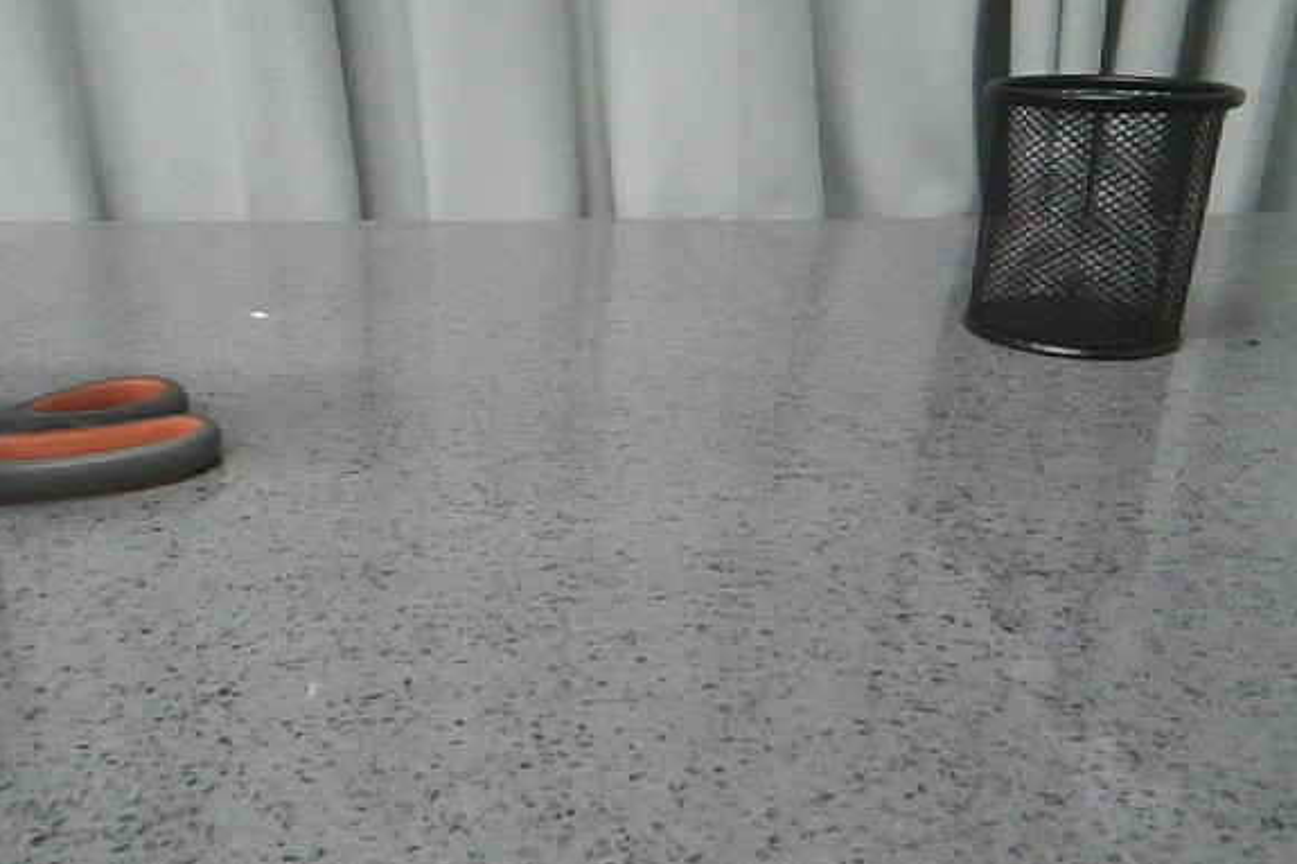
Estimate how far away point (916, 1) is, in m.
0.661
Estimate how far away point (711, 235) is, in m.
0.677
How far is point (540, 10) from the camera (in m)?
0.637
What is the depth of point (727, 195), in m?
0.667
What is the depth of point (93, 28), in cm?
67.5
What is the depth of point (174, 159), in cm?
69.7
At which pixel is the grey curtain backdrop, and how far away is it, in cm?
(240, 80), 63.9 cm
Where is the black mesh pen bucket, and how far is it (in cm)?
(1097, 256), 41.0 cm
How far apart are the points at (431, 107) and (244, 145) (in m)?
0.129
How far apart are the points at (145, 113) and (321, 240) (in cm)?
14.2
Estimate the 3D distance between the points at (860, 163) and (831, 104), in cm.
4.1
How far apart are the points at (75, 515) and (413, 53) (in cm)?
44.4
